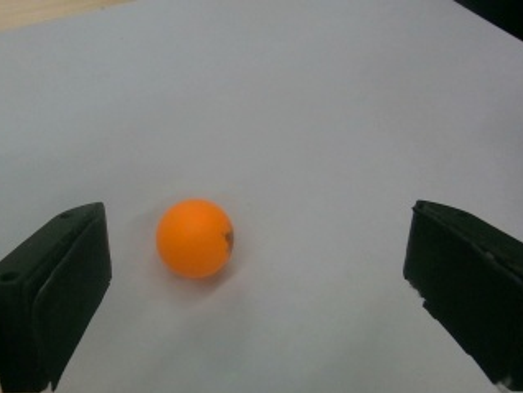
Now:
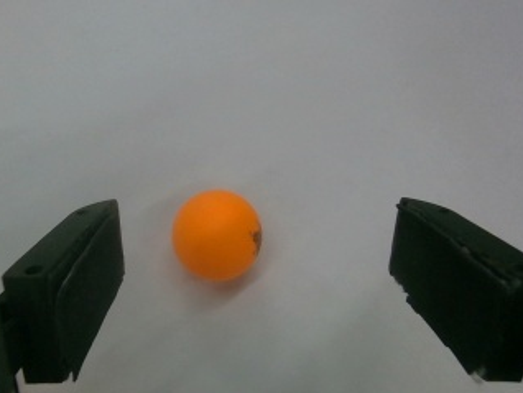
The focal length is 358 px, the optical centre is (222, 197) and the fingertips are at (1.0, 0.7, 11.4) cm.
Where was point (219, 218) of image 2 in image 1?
[197, 224]
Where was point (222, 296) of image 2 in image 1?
[203, 292]
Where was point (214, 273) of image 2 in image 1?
[194, 272]
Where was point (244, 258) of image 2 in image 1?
[218, 257]
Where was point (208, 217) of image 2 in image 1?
[187, 224]
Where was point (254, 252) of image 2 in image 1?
[227, 250]
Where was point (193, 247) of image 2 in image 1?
[174, 250]
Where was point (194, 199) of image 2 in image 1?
[175, 209]
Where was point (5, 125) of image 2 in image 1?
[0, 151]
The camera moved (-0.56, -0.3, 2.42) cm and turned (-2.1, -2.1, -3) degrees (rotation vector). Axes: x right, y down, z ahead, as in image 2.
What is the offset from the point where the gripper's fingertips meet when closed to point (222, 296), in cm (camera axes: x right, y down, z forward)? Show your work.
Same point in image 1: (203, 292)
Lens distortion: small
With the camera's turn undone = (203, 292) rotated by (2.1, 2.1, 3) degrees = (212, 277)
Disparity in y = 277 − 296 = -19 px
Pixels from centre = 277 − 197 = 80 px
Depth = (focal length × move down − pixels from centre × move ahead) / disparity = (358 × (-0.3) − 80 × 2.42) / (-19) = (-107.4 − 193.6) / (-19) = -301 / (-19) = 15.8 cm
Right of the camera = (x − centre x) × depth / focal length = (222 − 222) × 15.8 / 358 = 0.0 cm
Down from the camera = (y − centre y) × depth / focal length = (296 − 197) × 15.8 / 358 = 4.4 cm
From the fingertips = (right, down, depth) − fingertips = (0.0, 4.4, 15.8) − (1.0, 0.7, 11.4) = (-1.0, 3.7, 4.4) cm
Between the fingers? no
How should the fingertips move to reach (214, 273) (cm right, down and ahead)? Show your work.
Same point in image 1: (194, 272)
Lens distortion: small
With the camera's turn undone = (194, 272) rotated by (2.1, 2.1, 3) degrees = (204, 257)
Disparity in y = 257 − 273 = -16 px
Pixels from centre = 257 − 197 = 60 px
Depth = (focal length × move down − pixels from centre × move ahead) / disparity = (358 × (-0.3) − 60 × 2.42) / (-16) = (-107.4 − 145.2) / (-16) = -252.6 / (-16) = 15.8 cm
Right of the camera = (x − centre x) × depth / focal length = (214 − 222) × 15.8 / 358 = -0.4 cm
Down from the camera = (y − centre y) × depth / focal length = (273 − 197) × 15.8 / 358 = 3.4 cm
From the fingertips = (right, down, depth) − fingertips = (-0.4, 3.4, 15.8) − (1.0, 0.7, 11.4) = (-1.4, 2.7, 4.4) cm
Between the fingers? no
